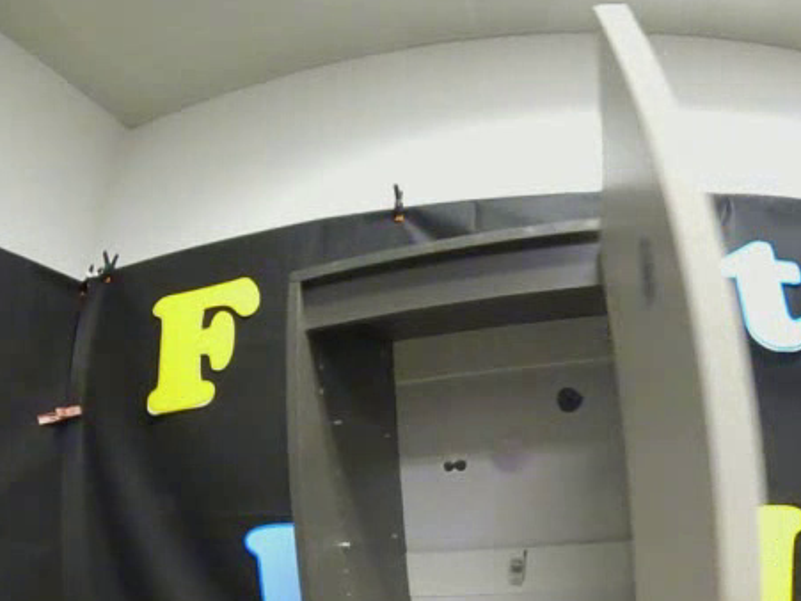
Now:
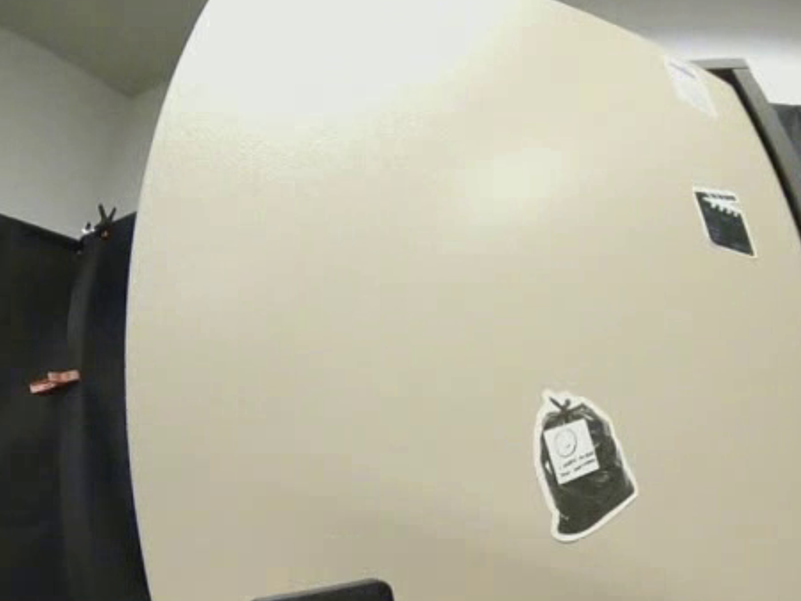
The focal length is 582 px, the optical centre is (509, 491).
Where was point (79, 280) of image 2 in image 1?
[82, 321]
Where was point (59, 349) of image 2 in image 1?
[64, 385]
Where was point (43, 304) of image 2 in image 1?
[50, 341]
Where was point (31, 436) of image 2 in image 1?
[39, 462]
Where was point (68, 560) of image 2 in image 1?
[68, 574]
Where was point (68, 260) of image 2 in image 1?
[72, 301]
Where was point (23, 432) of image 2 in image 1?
[33, 458]
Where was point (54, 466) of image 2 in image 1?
[58, 491]
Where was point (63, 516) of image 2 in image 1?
[65, 535]
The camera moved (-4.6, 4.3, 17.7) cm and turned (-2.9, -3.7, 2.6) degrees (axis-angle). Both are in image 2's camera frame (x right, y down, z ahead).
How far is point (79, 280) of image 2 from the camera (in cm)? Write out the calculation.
Match in image 1: (82, 321)
Lens distortion: too large to triangulate
Depth by eye ≈ 84.4 cm
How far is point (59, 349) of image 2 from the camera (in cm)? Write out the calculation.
Match in image 1: (64, 385)
Lens distortion: too large to triangulate
Depth by eye ≈ 81.4 cm
